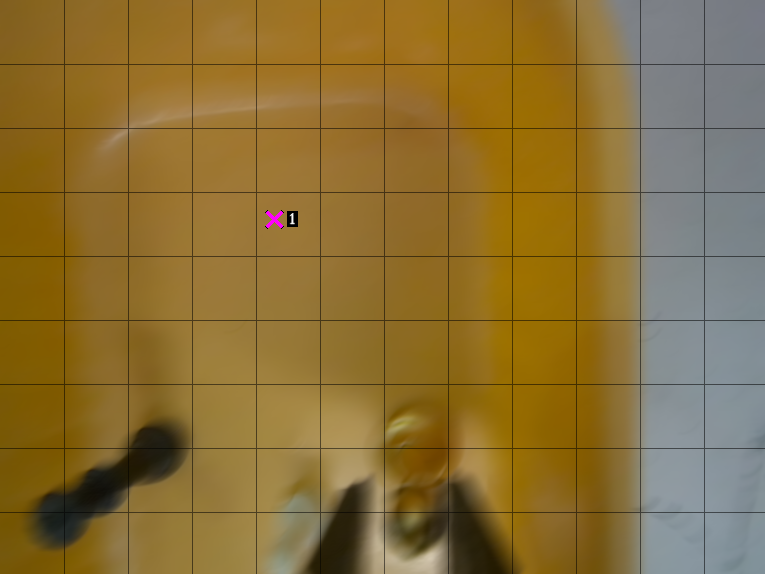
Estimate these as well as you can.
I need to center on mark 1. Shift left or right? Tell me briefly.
Confirmed: left.
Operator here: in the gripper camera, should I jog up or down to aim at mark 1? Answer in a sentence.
It's up.
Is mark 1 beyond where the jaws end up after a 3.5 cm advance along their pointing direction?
Yes
